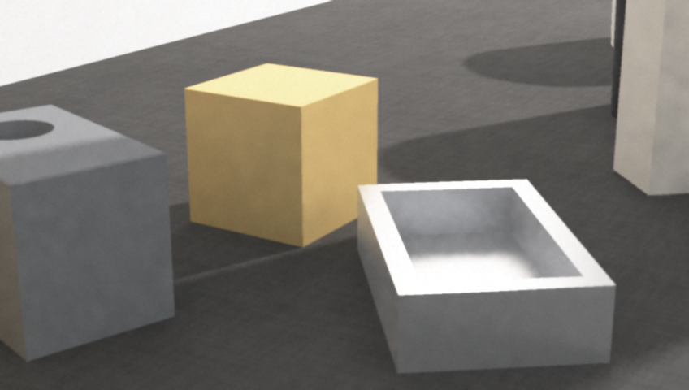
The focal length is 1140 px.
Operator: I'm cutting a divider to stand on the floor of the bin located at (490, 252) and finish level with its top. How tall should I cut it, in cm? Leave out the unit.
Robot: 1.5
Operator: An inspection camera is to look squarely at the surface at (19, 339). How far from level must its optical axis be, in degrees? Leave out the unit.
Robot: 0
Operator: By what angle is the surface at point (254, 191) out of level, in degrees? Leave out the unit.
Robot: 90
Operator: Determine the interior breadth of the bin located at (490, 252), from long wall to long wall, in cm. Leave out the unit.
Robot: 4.2
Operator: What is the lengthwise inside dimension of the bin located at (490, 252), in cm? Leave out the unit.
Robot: 7.4
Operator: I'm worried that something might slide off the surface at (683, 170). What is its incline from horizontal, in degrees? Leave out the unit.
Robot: 90
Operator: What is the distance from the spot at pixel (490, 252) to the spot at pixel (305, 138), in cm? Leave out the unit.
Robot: 6.7
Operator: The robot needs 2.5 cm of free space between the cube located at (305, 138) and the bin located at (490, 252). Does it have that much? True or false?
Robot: false
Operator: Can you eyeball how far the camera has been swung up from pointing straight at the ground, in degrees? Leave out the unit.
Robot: 72
